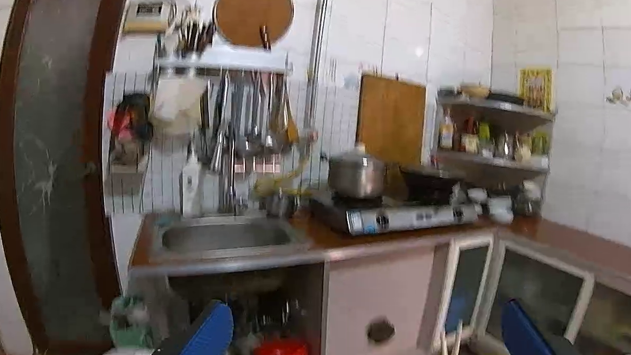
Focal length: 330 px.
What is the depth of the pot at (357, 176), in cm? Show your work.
Real size ≈ 22.5 cm
Edges: (329, 171), (385, 171)
Apparent size = 385 - 329 = 56 px
Distance from the camera = focal length × real size / apparent size = 330 × 22.5 / 56 = 132.6 cm
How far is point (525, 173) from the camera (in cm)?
192.9
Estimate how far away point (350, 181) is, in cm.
127.6
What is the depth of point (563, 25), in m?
1.55
